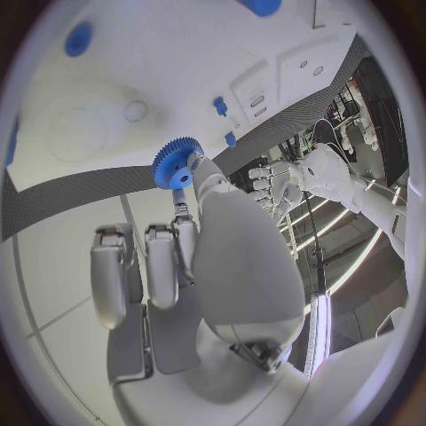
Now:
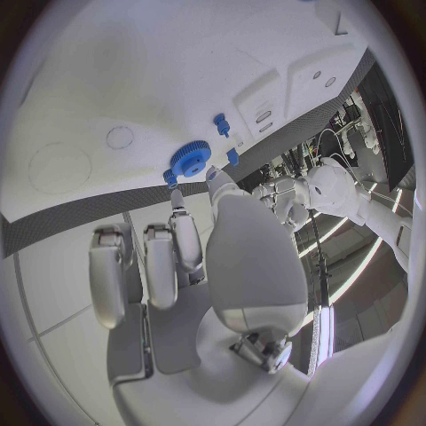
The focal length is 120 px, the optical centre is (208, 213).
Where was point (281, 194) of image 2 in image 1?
[277, 176]
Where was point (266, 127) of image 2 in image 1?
[261, 112]
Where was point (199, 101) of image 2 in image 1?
[202, 85]
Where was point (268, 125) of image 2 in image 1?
[262, 110]
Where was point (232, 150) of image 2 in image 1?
[230, 134]
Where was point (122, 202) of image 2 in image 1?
[128, 181]
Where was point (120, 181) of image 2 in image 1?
[129, 155]
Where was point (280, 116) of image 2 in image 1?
[272, 102]
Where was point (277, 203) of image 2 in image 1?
[273, 185]
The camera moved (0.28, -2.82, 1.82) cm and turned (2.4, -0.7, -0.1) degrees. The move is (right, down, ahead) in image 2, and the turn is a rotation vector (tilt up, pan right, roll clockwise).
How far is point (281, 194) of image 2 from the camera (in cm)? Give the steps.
Match in image 1: (277, 176)
Lens distortion: too large to triangulate
Depth by eye ≈ 22.9 cm
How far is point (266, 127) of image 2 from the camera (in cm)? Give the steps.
Match in image 1: (261, 112)
Lens distortion: too large to triangulate
Depth by eye ≈ 17.1 cm
